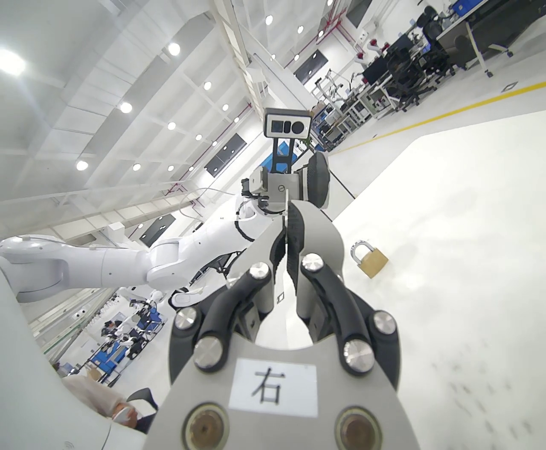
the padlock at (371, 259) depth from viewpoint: 0.3 meters
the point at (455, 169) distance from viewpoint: 0.4 meters
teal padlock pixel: not in this picture
